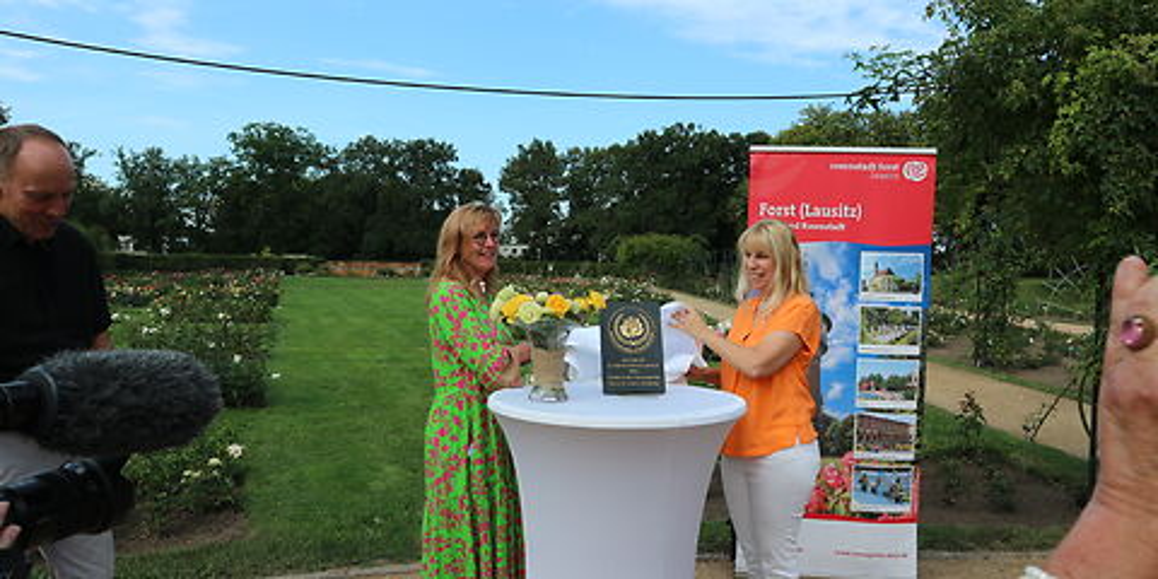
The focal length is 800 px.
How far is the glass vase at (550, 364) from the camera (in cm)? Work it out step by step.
Opposite edges: (549, 316), (549, 401)
Actual size ≈ 30.0 cm
Size in pixels = 401 - 316 = 85 px
Depth = focal length × actual size / size in pixels = 800 × 30.0 / 85 = 282.4 cm
